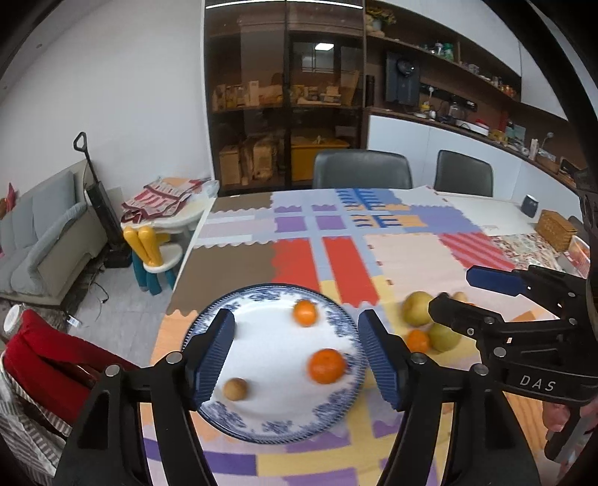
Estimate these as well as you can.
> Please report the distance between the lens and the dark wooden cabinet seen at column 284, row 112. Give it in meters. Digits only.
1.017
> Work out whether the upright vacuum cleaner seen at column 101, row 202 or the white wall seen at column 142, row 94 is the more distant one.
upright vacuum cleaner
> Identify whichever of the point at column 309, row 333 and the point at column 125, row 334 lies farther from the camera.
point at column 125, row 334
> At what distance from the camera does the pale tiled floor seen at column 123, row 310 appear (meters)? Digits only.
1.134
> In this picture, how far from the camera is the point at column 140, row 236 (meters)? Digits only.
0.961
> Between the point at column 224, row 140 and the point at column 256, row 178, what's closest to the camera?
point at column 224, row 140
